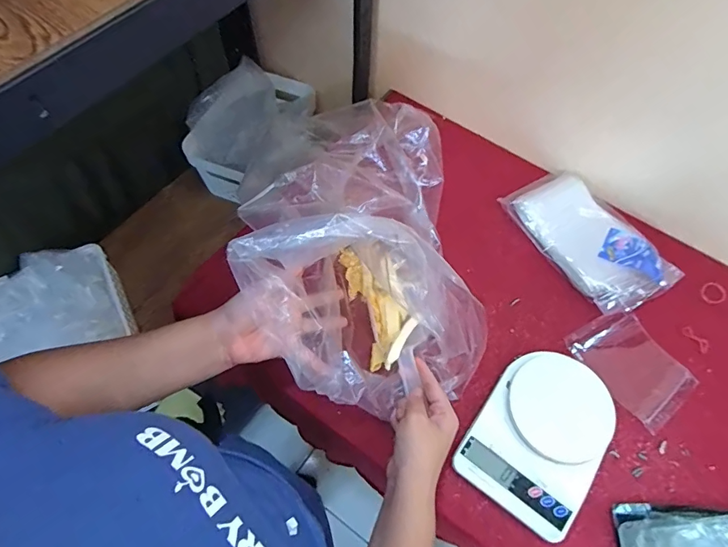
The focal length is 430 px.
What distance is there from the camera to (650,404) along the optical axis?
0.510 meters

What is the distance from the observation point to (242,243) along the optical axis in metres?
0.367

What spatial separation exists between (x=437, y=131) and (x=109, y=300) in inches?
22.47

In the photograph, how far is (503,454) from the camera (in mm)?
467

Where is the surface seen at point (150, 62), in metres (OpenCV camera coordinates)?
(-0.184, -0.181, 0.374)

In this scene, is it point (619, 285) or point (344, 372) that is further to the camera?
point (619, 285)

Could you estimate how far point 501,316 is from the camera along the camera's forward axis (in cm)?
55.6

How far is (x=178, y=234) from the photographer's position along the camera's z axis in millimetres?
844

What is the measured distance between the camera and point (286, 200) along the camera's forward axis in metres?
0.502

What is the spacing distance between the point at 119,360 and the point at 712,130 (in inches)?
30.59

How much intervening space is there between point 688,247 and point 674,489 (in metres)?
0.353

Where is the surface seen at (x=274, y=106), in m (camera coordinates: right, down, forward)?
(-0.169, -0.313, 0.817)

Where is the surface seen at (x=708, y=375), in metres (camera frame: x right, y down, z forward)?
(0.423, 0.126, 0.534)

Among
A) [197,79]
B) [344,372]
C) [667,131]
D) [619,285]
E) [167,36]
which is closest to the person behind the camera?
[167,36]

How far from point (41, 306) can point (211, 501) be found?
538mm

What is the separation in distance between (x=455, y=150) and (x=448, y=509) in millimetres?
483

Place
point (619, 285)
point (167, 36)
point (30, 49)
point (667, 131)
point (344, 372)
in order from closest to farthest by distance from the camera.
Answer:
point (30, 49) < point (167, 36) < point (344, 372) < point (619, 285) < point (667, 131)

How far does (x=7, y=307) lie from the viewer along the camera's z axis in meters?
0.626

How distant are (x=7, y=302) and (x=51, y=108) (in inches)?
17.36

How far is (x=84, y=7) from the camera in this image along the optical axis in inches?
13.33

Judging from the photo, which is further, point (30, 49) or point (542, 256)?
point (542, 256)

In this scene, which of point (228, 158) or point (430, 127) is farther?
point (228, 158)

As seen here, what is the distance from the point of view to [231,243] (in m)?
0.364
